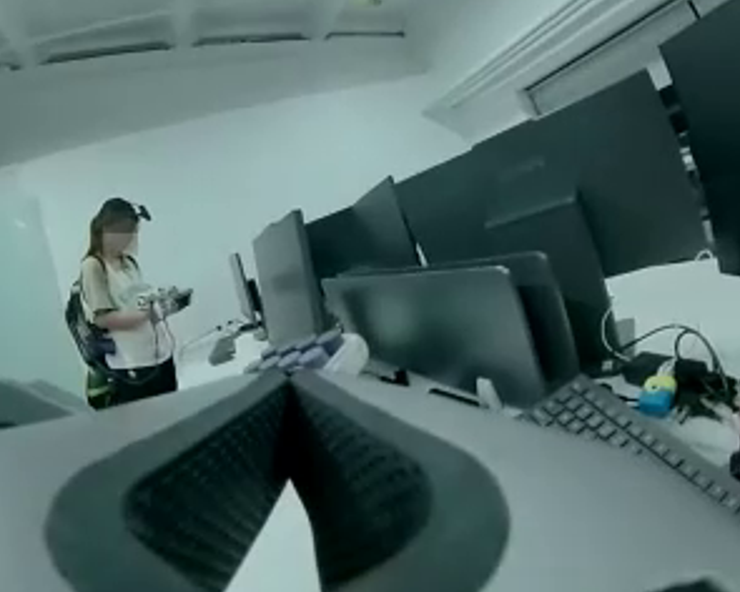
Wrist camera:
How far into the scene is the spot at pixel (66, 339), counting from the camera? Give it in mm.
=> Close to 2383 mm.
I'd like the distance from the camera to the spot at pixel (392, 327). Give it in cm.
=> 91.6 cm, roughly.
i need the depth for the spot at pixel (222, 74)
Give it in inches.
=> I'd say 113.9 in.
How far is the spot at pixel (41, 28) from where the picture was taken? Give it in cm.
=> Depth: 187.5 cm.
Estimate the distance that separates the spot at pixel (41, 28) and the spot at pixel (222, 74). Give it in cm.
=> ~173.1 cm
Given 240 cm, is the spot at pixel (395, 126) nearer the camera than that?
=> No
